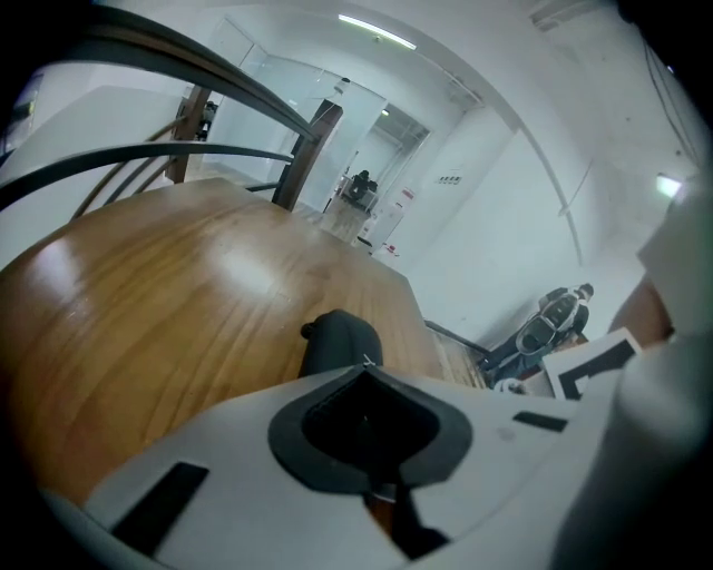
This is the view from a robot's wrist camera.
Question: Compute the depth of the spot at pixel x=326, y=291 in camera coordinates. (in centimeters) Round it. Number only.
Answer: 24

Question: Compute the depth of the spot at pixel x=245, y=224 in camera coordinates. (in centimeters) Round it. Number only.
Answer: 25

Question: Compute the depth of the spot at pixel x=205, y=226 in camera coordinates. (in centimeters) Round it. Number only.
Answer: 19

Question: Compute the depth of the spot at pixel x=208, y=344 in camera coordinates. (in centimeters) Round it. Number only.
Answer: 11

Question: Compute the depth of the spot at pixel x=391, y=365 in camera coordinates. (in centimeters) Round it. Number only.
Answer: 20

Question: Compute the depth of the spot at pixel x=343, y=296 in camera coordinates. (in centimeters) Round it. Number only.
Answer: 25

